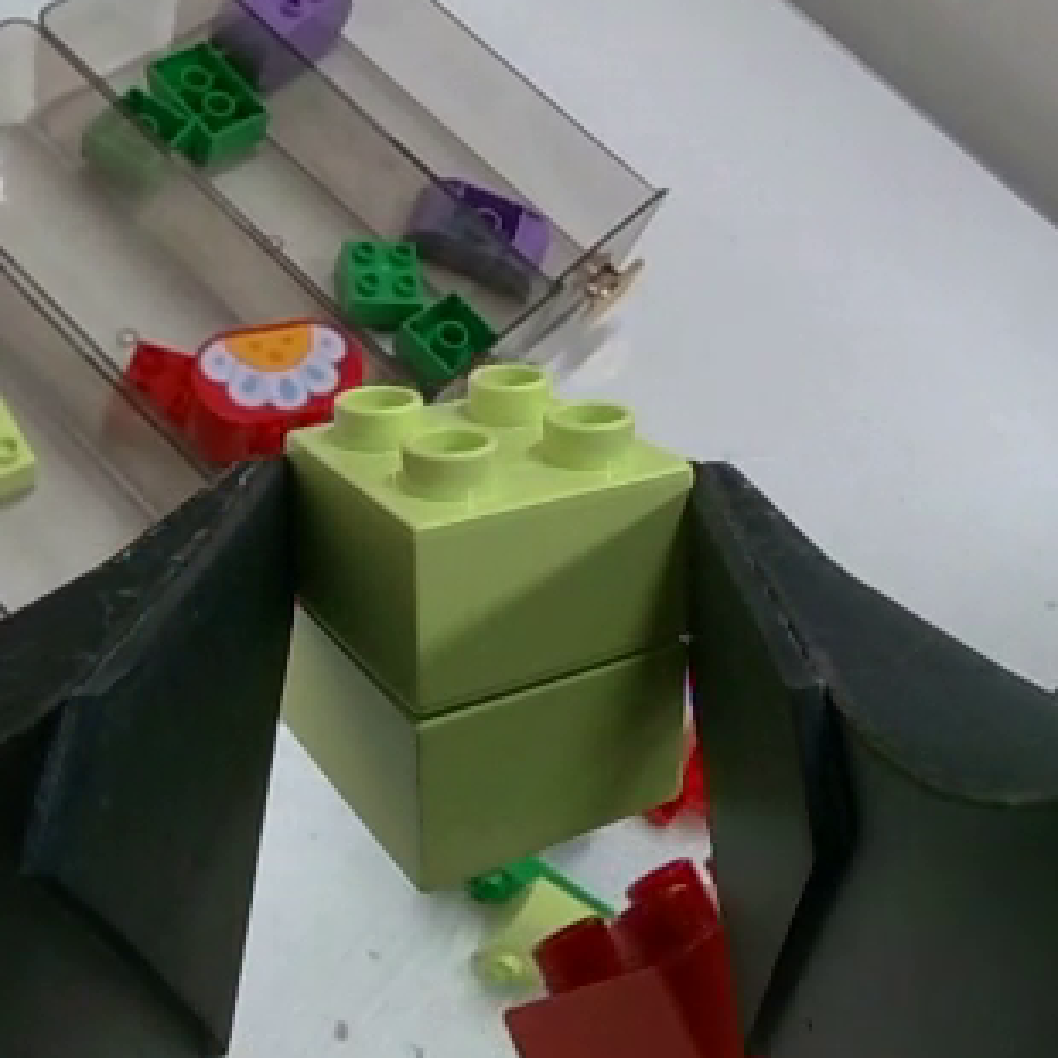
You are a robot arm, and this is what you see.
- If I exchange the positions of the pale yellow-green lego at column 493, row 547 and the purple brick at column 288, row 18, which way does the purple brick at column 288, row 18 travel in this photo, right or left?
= right
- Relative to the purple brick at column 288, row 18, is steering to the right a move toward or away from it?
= away from
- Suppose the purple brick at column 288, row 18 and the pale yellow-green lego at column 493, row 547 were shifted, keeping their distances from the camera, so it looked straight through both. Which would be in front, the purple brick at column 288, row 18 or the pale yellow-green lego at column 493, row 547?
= the pale yellow-green lego
